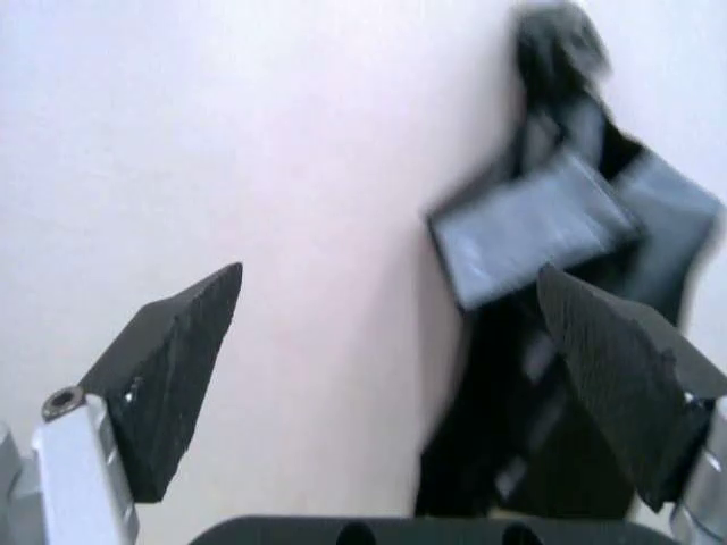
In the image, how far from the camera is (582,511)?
419mm

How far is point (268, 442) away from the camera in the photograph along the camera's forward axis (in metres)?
0.399

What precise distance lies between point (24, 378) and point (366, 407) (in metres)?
0.341

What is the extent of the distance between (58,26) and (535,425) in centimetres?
47.8

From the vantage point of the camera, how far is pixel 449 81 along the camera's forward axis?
35.0 centimetres

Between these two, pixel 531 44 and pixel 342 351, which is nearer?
pixel 531 44

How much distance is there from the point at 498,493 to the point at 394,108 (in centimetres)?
28.4

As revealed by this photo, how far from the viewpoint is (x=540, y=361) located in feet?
0.990

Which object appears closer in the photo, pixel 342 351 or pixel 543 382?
pixel 543 382

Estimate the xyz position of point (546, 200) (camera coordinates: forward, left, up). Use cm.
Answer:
(28.2, -14.2, 4.4)

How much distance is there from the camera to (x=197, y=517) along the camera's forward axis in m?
0.407

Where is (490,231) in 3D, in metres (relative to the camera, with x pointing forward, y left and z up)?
(0.294, -0.102, 0.028)

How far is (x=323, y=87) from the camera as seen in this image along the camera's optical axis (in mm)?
340

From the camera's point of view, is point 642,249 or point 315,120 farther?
point 315,120

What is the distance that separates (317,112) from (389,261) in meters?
0.129

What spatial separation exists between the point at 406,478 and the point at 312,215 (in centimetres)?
25.5

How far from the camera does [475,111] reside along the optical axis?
14.09 inches

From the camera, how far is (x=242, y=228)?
0.356m

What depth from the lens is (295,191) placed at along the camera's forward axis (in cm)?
35.5

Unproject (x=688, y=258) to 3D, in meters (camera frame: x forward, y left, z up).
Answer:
(0.280, -0.250, 0.011)

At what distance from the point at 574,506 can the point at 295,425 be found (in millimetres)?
321
